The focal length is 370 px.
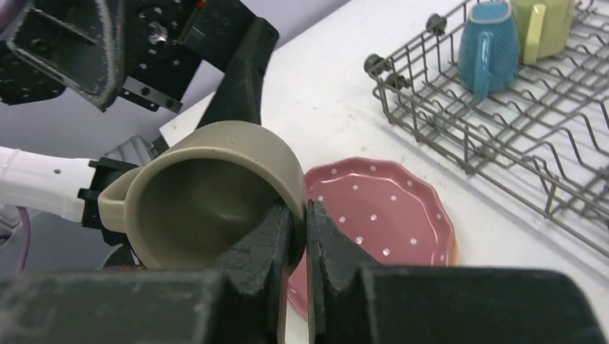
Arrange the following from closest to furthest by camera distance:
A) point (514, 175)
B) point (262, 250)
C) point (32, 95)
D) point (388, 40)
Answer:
point (262, 250) < point (32, 95) < point (514, 175) < point (388, 40)

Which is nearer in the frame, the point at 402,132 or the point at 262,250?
the point at 262,250

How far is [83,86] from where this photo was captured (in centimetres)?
16.6

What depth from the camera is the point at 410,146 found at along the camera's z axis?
0.522 metres

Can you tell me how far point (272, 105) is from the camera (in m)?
0.681

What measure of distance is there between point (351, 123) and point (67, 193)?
397mm

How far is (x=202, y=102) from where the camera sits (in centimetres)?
75.7

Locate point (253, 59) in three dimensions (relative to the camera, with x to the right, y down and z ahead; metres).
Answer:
(-0.037, -0.082, 0.264)

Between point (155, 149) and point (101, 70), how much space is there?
607 mm

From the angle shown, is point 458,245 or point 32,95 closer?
point 32,95

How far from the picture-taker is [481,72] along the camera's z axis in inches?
18.59

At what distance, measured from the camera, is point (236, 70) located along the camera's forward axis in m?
0.262

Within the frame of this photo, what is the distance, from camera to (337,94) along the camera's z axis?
641 millimetres

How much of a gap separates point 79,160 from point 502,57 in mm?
551

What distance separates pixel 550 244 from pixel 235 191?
364 mm

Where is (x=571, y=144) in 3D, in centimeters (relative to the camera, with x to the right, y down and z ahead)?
(32.5, -3.3, 44.4)

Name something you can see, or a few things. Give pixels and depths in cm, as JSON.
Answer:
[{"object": "mug", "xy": [203, 193], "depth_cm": 17.2}, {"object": "rack", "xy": [543, 104], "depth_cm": 48.8}, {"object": "pink plate", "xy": [381, 218], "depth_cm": 41.2}]

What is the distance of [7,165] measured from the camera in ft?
1.311
